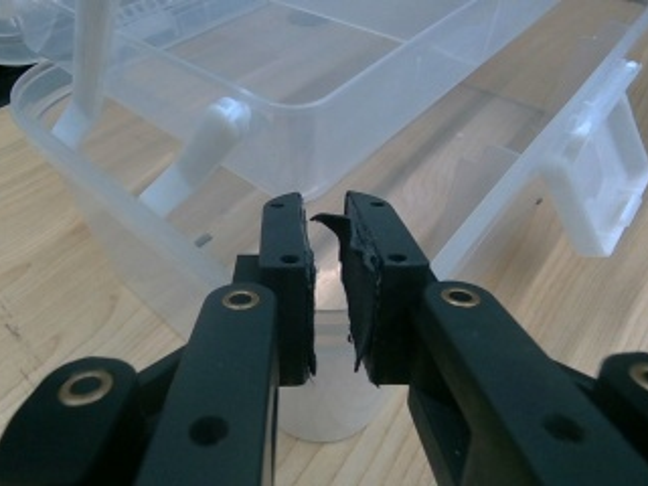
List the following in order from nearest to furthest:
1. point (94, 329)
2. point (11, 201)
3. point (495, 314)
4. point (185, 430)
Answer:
1. point (185, 430)
2. point (495, 314)
3. point (94, 329)
4. point (11, 201)

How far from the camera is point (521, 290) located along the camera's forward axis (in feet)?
0.785

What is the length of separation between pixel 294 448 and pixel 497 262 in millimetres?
149

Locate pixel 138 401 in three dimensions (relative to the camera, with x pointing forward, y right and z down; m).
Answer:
(0.060, -0.026, 0.022)

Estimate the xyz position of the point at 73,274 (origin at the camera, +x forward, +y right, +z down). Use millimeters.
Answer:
(237, -140, 18)

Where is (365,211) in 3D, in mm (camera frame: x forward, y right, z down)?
(103, 9, -7)

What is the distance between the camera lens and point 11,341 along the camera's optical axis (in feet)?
0.684

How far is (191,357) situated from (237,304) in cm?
1.6

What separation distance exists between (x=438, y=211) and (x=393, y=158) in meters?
0.056

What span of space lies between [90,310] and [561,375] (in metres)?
0.225

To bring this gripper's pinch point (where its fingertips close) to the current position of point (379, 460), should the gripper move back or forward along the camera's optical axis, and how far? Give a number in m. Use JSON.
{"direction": "forward", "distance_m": 0.072}

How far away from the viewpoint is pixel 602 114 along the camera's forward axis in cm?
17.1

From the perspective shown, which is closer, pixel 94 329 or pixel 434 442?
pixel 434 442

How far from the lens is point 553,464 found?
0.154 ft

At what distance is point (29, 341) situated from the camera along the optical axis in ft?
0.686

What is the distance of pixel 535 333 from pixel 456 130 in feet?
0.559

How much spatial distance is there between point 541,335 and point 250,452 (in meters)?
0.210

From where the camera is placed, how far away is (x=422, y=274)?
3.26 inches

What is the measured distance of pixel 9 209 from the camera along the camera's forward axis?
27.0cm

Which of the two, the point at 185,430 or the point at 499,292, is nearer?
the point at 185,430

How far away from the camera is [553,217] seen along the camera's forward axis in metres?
0.276

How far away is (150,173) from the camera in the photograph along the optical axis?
292 mm

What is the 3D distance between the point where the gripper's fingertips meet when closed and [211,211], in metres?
0.179

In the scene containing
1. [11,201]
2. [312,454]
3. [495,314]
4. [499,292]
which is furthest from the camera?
[11,201]

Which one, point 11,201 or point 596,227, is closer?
point 596,227

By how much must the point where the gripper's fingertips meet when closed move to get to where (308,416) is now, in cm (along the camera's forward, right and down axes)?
(5.6, -0.3, 6.9)

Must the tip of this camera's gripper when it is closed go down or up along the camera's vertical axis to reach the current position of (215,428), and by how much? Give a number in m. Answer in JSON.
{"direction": "down", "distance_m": 0.027}
